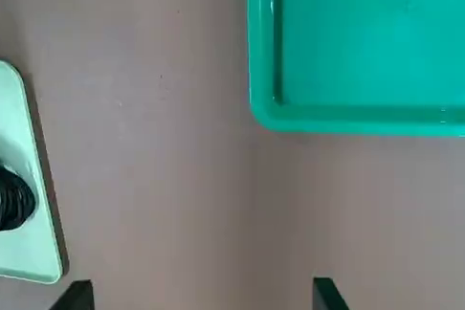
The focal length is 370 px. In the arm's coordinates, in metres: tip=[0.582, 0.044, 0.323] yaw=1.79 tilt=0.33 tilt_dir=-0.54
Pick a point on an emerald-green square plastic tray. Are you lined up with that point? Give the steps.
Emerald-green square plastic tray: pixel (390, 25)
Where the gripper would land: (279, 109)
Offset right in the picture ≈ 0.113 m
Offset up in the picture ≈ 0.093 m
Picture right, in the arm's axes = (cos(yaw), sin(yaw)) = (cos(1.79), sin(1.79)) = (-0.217, 0.976)
Picture up, in the arm's axes = (-sin(yaw), cos(yaw)) = (-0.976, -0.217)
Move = offset right × picture right + offset up × picture up = 0.113 × (-0.217, 0.976) + 0.093 × (-0.976, -0.217) = (-0.115, 0.090) m
Goal = tip + move = (0.582, 0.044) + (-0.115, 0.090) = (0.467, 0.134) m
Distance to move = √((-0.115)² + 0.090²) = 0.146 m
Lined up (within 0.02 m)? 0.146 ≥ 0.02, so no
